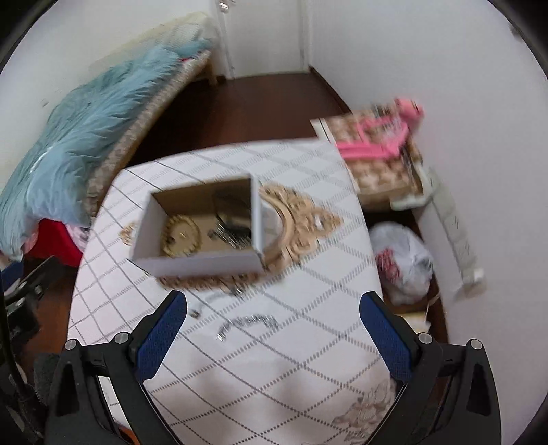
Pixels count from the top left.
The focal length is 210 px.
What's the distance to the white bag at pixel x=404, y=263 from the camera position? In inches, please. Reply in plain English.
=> The white bag at pixel x=404, y=263 lies at roughly 20.9 inches from the camera.
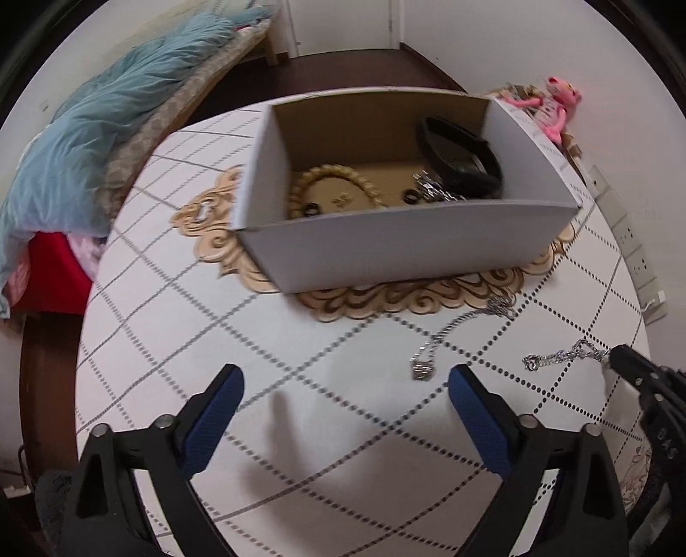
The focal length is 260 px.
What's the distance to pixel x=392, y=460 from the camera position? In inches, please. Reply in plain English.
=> Pixel x=392, y=460 lies at roughly 4.7 inches from the camera.
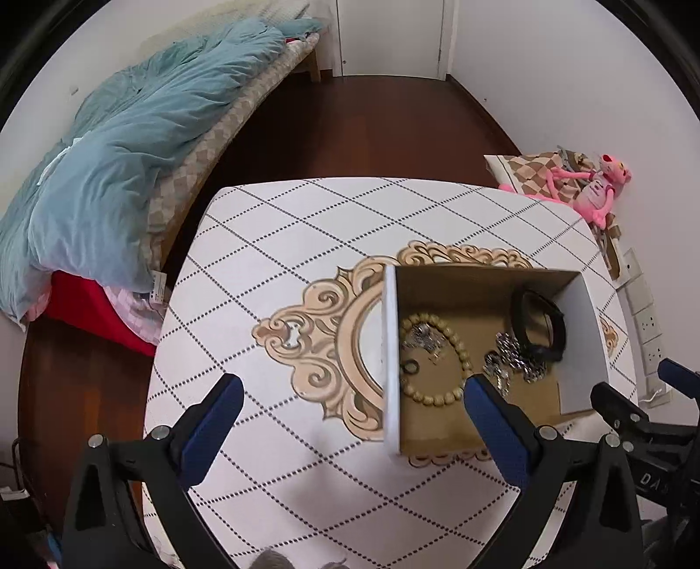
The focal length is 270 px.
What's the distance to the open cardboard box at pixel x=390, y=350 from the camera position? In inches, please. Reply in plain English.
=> The open cardboard box at pixel x=390, y=350 lies at roughly 5.9 inches from the camera.
